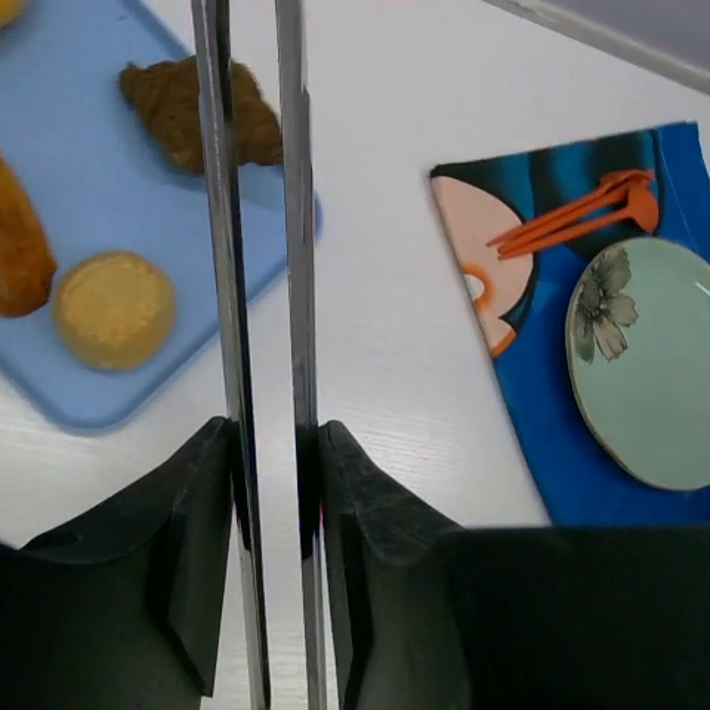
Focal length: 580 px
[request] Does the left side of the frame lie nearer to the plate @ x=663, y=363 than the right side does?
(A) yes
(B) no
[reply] B
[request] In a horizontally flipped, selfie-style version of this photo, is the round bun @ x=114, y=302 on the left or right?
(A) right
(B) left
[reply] A
